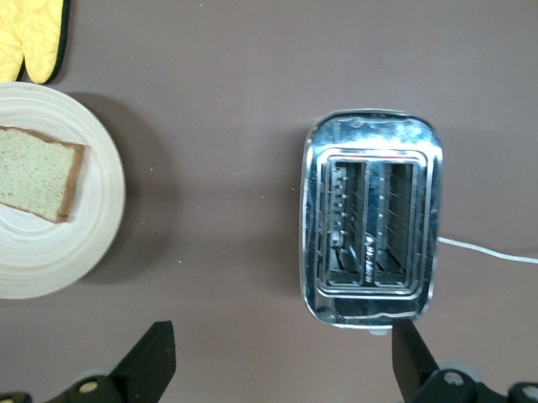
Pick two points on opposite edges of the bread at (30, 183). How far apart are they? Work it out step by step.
Physical span ≈ 12.0 cm
Endpoints: (24, 210), (43, 135)
Span in pixels = √((43 - 24)² + (210 - 135)²) = 77 px
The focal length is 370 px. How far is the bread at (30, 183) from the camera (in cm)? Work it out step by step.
Depth = focal length × physical span / span in pixels = 370 × 12.0 / 77 = 57.7 cm
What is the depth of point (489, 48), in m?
0.563
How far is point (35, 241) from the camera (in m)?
0.568
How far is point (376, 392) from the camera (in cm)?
62.2
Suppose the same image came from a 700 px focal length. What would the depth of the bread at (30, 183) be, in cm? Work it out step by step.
Depth = focal length × physical span / span in pixels = 700 × 12.0 / 77 = 109.1 cm
